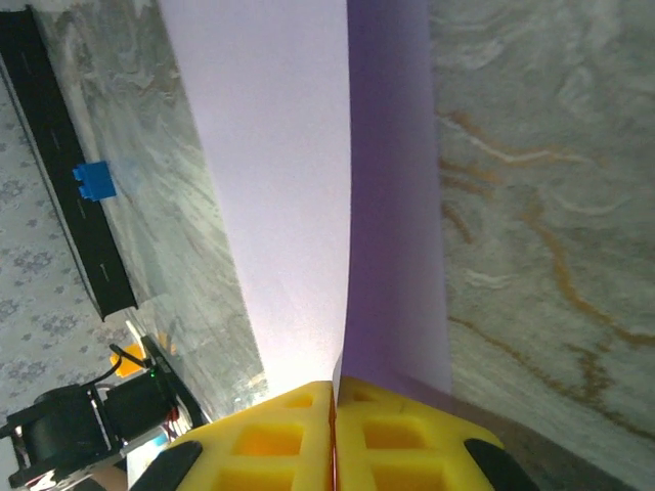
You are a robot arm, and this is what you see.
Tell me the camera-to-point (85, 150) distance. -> 438 mm
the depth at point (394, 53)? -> 69 mm
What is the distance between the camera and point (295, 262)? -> 124 mm
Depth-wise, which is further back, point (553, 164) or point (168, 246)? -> point (168, 246)
